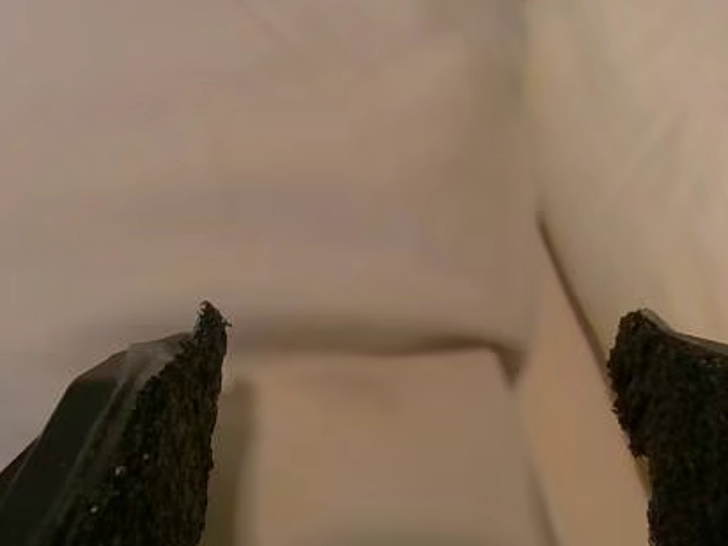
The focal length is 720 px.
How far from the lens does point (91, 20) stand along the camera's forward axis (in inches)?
6.19

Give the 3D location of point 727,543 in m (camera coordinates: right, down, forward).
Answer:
(0.040, 0.030, 0.078)

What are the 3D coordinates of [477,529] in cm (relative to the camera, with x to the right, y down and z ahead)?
(2.1, 4.7, 13.1)

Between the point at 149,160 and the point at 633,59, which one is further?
the point at 633,59

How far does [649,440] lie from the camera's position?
100 mm

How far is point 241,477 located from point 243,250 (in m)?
0.041

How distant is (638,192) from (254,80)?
0.157m

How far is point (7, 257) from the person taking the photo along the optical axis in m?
0.124

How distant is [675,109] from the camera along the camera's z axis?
0.897 ft

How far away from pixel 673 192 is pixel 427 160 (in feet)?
0.405

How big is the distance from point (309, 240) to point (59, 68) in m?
0.065

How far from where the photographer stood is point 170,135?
0.144 metres

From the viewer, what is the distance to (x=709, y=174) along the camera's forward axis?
9.91 inches

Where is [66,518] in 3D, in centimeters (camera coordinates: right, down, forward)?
(-2.6, 2.2, 6.2)

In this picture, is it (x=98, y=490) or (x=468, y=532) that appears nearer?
(x=98, y=490)

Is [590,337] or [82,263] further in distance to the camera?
[590,337]

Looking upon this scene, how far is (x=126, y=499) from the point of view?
0.070m

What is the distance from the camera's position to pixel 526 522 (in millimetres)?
143

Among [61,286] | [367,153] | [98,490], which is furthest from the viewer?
[367,153]

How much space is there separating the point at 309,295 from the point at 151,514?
0.211ft

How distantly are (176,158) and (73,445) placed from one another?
8.2 cm

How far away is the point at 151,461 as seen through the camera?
7.6 centimetres

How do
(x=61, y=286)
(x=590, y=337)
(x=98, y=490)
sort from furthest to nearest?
(x=590, y=337) > (x=61, y=286) > (x=98, y=490)
